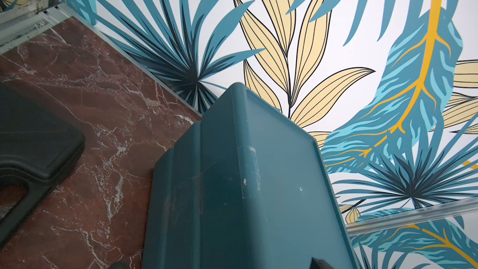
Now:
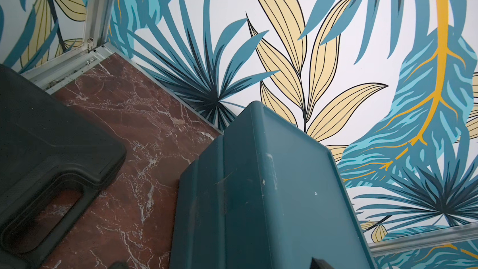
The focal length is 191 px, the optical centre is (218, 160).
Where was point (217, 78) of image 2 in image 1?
[196, 53]
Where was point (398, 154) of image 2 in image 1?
[377, 141]
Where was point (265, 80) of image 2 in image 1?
[249, 59]
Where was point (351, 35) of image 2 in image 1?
[343, 12]
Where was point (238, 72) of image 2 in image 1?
[220, 48]
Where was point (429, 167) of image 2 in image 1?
[404, 154]
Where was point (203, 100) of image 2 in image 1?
[181, 79]
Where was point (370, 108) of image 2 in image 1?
[355, 94]
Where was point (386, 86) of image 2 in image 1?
[373, 71]
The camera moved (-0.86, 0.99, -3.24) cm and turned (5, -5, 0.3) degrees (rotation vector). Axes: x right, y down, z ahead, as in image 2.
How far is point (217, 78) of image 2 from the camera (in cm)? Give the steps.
In image 1: (196, 53)
Lens distortion: small, but non-square pixels can throw off triangulation
Depth by eye ≈ 48.3 cm
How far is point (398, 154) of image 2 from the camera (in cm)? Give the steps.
In image 1: (377, 141)
Lens distortion: small
Corrected for the turn = (377, 141) rotated by (-5, 5, -0.3) degrees = (406, 156)
Disparity in x = 406 - 398 = 8 px, too small to triangulate
Depth by eye ≈ 52.5 cm
